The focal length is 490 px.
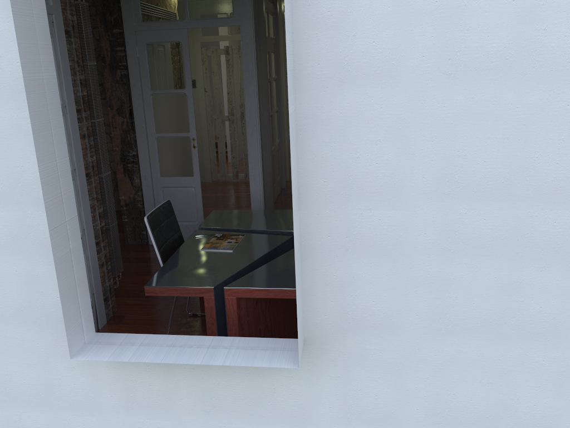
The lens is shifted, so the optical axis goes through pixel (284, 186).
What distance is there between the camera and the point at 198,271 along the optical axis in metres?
2.91

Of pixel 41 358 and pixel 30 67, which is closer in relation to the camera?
pixel 30 67

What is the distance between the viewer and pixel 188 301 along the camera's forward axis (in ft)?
12.1

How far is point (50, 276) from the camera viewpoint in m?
2.18

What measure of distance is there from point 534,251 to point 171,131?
3.81m

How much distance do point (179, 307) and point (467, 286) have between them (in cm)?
253

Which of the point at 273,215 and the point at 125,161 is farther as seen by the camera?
the point at 125,161

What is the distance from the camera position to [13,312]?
226 cm

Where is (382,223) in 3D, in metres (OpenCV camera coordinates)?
(0.38, 0.14, 1.93)

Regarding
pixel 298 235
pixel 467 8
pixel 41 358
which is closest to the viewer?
pixel 467 8

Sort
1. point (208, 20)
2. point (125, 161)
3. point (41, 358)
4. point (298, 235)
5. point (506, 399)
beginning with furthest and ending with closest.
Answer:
1. point (125, 161)
2. point (208, 20)
3. point (41, 358)
4. point (506, 399)
5. point (298, 235)

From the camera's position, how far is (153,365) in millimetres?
2230

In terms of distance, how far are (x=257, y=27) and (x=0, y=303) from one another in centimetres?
434

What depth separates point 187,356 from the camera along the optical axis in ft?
6.59

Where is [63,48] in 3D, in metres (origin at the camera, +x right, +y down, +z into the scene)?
(-1.42, -0.89, 3.17)

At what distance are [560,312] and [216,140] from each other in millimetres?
9177

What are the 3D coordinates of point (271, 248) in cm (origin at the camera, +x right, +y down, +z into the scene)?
(-9, 40, 321)

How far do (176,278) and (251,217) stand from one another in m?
1.15

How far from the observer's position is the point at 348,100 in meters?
1.83

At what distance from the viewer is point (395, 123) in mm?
1830

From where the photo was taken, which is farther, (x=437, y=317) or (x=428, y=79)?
(x=437, y=317)

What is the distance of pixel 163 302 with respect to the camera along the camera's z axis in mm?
3963

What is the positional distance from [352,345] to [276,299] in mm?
983
